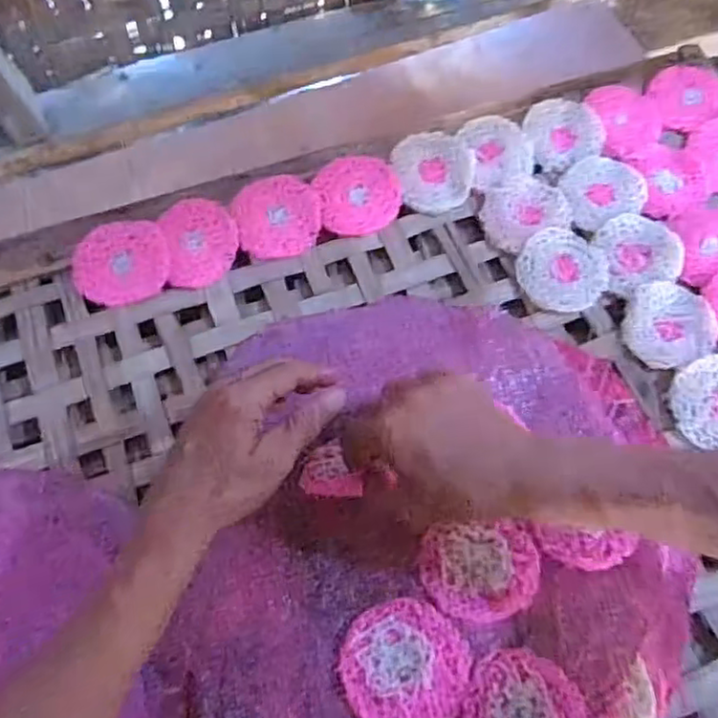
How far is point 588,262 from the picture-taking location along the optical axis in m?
0.573

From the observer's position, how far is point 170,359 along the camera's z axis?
551 mm

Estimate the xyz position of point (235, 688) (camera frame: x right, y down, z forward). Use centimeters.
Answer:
(-7.7, 20.8, 43.2)

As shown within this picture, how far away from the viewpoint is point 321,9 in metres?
0.845

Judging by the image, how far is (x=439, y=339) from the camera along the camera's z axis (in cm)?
54.3

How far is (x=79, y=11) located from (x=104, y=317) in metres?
0.414

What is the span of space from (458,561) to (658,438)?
0.635 feet

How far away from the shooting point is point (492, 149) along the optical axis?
61.2 centimetres

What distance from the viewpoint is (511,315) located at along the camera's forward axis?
56.2 centimetres

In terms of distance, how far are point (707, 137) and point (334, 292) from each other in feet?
1.270

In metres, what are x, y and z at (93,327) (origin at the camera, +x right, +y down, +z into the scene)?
(-0.219, -0.027, 0.559)

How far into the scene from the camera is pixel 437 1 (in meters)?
0.848

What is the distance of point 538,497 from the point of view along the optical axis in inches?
14.70

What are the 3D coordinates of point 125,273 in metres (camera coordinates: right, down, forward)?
(-0.196, -0.072, 0.569)

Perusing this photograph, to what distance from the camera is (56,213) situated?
64.2cm

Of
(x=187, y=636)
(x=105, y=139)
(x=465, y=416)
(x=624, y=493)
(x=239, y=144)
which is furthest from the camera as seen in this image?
(x=105, y=139)

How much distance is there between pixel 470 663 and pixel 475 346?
0.231m

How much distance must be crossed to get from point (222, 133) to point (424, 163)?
218mm

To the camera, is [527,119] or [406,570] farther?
[527,119]

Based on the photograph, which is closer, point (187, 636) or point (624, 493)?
point (624, 493)

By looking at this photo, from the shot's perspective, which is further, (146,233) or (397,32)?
(397,32)

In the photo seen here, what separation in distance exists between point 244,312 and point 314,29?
0.473 meters

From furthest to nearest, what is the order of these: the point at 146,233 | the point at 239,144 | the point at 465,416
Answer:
the point at 239,144 > the point at 146,233 > the point at 465,416
